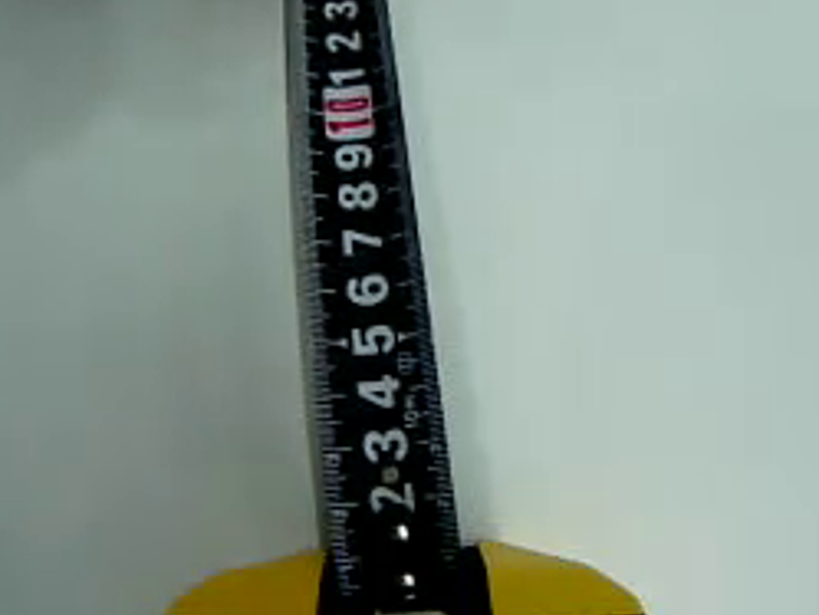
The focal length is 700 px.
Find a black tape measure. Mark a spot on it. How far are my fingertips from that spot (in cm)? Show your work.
Where the fingertips would meet: at (435, 542), depth ≈ 12.5 cm
Black tape measure: at (389, 521), depth ≈ 11.3 cm
Forward = object depth - fingertip depth = 11.3 - 12.5 = -1.2 cm
Right of the fingertips ≈ -0.8 cm
Down from the fingertips ≈ -1.1 cm
Total distance = sqrt(forward^2 + right^2 + down^2) = sqrt((-1.2)^2 + (-0.8)^2 + (-1.1)^2) = 1.8 cm
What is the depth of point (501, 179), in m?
0.15
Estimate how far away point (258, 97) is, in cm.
16.5
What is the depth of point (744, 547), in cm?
12.1
